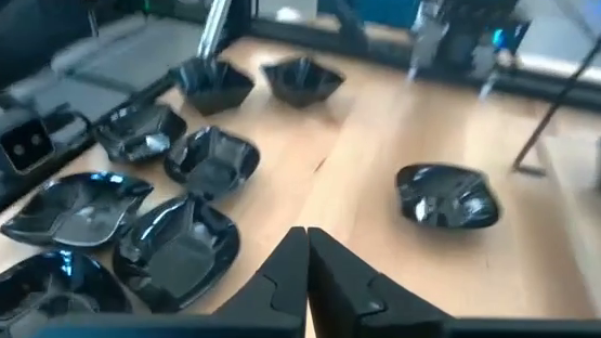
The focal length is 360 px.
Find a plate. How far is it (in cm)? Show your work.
Pixel: (178, 249)
Edges: (135, 293), (217, 211)
Apparent span = √((217 - 135)² + (293 - 211)²) = 116 px
True span ≈ 8.4 cm
Depth = focal length · true span / apparent span = 360 · 8.4 / 116 = 26.1 cm
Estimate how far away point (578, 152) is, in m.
0.340
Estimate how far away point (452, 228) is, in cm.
29.7
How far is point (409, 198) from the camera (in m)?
0.317
